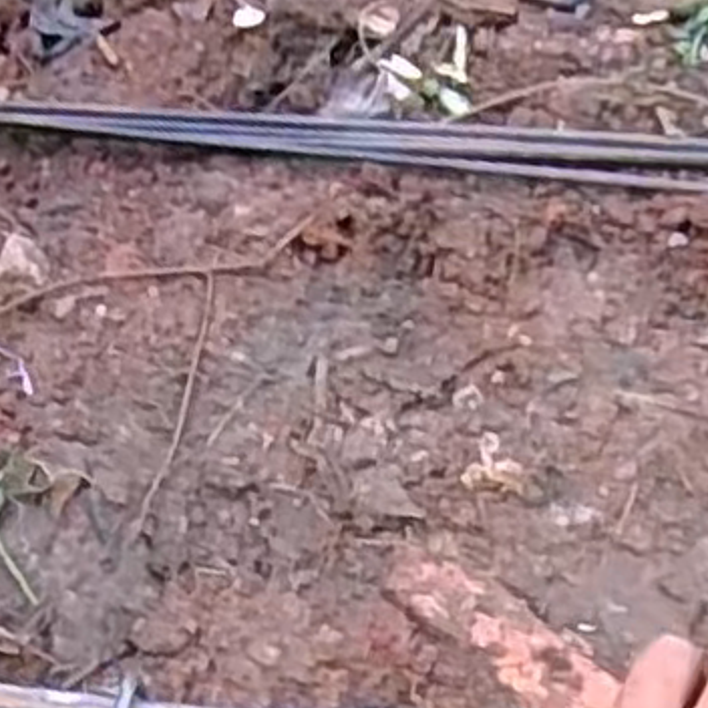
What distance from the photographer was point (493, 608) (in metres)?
0.678

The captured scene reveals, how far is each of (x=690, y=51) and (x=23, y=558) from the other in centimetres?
59.8

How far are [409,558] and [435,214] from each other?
27.1 centimetres

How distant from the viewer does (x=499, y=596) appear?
683 mm

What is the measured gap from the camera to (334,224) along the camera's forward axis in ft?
2.885

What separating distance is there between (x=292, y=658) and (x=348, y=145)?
38.6 cm

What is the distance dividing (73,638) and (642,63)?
573mm

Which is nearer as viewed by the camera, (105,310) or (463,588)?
(463,588)

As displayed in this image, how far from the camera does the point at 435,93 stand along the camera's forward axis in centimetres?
93.3

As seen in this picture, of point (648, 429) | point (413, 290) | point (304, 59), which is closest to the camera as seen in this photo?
point (648, 429)

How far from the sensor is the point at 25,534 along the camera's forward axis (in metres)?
0.711

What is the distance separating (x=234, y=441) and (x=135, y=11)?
0.430m

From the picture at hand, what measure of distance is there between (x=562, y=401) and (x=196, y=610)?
252mm

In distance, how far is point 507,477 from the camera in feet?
2.460

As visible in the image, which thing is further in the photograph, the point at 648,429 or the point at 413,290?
the point at 413,290

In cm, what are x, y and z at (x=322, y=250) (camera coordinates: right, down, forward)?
(-2.2, -7.0, 87.2)

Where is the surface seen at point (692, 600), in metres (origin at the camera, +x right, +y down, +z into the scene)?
(0.177, 0.130, 0.692)

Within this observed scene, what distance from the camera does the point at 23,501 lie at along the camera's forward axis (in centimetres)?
71.7

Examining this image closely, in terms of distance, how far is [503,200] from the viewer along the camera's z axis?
878mm

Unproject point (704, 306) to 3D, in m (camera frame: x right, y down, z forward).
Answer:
(0.217, -0.029, 0.829)

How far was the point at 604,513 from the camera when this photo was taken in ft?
2.406

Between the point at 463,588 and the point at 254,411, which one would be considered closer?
the point at 463,588

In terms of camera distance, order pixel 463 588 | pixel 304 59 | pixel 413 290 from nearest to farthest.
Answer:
pixel 463 588
pixel 413 290
pixel 304 59
